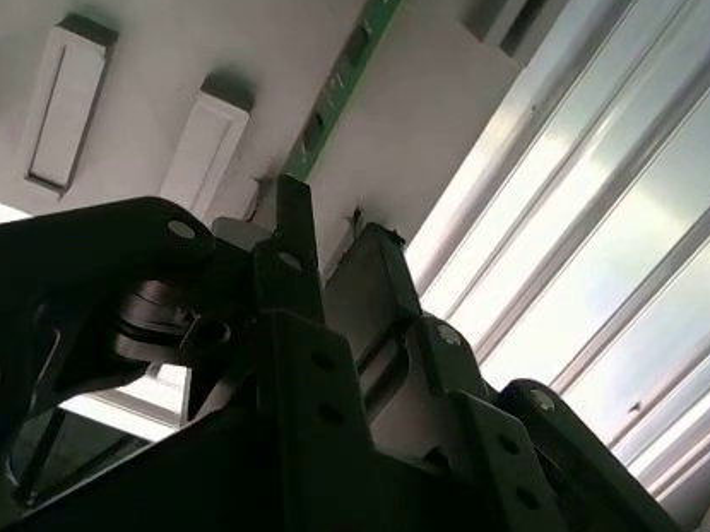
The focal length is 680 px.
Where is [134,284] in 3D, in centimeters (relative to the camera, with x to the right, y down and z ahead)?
(-3.3, 0.3, 9.7)

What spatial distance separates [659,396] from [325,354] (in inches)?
10.12

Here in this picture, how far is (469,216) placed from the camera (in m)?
0.257

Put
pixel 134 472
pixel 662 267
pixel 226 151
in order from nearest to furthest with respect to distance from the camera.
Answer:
pixel 134 472, pixel 226 151, pixel 662 267

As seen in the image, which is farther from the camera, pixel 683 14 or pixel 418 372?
pixel 683 14

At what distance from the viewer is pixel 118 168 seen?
0.750 feet

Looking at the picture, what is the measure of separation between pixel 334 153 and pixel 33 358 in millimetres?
169

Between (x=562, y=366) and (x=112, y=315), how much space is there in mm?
234

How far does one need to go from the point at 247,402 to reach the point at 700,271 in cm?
23.4

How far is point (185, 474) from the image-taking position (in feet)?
0.237

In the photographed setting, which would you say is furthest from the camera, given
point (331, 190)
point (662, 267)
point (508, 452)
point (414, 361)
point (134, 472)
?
point (662, 267)

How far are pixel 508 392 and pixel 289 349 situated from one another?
0.051m

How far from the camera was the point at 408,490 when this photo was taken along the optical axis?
3.38 inches

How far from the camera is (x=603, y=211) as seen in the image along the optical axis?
0.846 ft

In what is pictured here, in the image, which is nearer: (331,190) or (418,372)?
(418,372)

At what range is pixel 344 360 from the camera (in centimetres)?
9.3

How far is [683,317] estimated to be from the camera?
0.931 feet

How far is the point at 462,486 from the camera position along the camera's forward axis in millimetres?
88

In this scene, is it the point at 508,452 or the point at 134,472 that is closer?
the point at 134,472

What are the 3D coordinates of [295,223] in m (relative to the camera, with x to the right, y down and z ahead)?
(-0.012, -0.008, 0.132)

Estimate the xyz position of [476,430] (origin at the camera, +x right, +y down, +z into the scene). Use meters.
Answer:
(0.016, 0.022, 0.094)

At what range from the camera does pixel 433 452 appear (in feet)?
0.327
